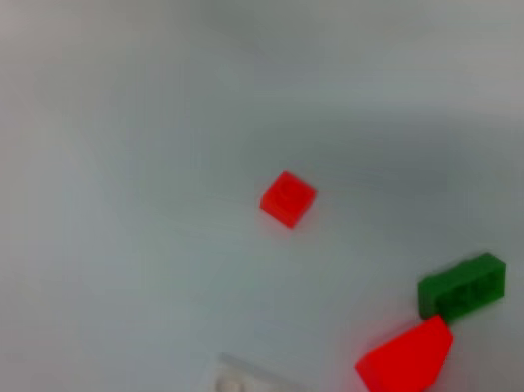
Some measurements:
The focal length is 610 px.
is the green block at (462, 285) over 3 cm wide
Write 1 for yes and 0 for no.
0

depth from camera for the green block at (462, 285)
21.7 cm

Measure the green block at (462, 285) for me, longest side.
3.4 cm

